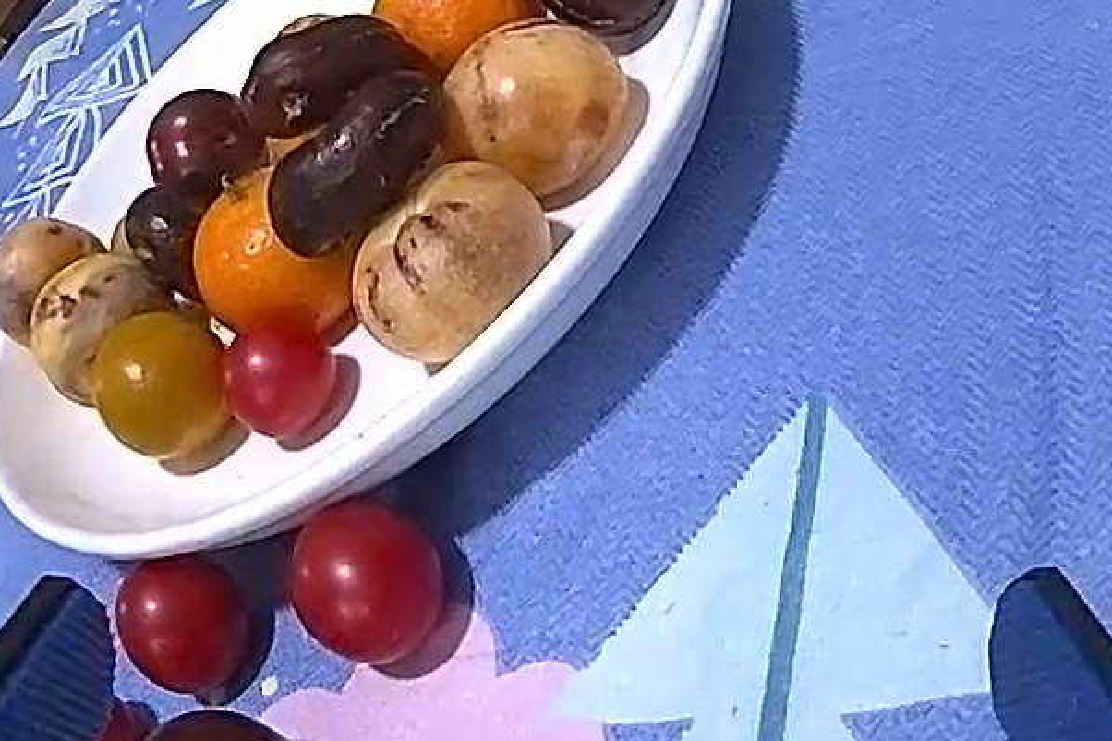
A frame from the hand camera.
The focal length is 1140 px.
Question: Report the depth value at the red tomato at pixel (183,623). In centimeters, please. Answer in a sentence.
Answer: The red tomato at pixel (183,623) appears at a camera distance of 22.9 cm.

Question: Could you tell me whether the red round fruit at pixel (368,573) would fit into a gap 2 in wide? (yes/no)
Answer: Yes

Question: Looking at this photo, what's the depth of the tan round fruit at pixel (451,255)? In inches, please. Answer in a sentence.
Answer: The distance between the lens and the tan round fruit at pixel (451,255) is 8.8 in.

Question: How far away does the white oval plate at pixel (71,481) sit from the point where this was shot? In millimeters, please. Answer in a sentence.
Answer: The z-distance from the camera to the white oval plate at pixel (71,481) is 283 mm.

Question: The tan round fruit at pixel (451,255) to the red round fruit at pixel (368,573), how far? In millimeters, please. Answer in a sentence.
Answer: The estimated distance from the red round fruit at pixel (368,573) to the tan round fruit at pixel (451,255) is 64 mm.

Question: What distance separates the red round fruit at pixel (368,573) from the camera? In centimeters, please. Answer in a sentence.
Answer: The distance between the lens and the red round fruit at pixel (368,573) is 20.6 cm.

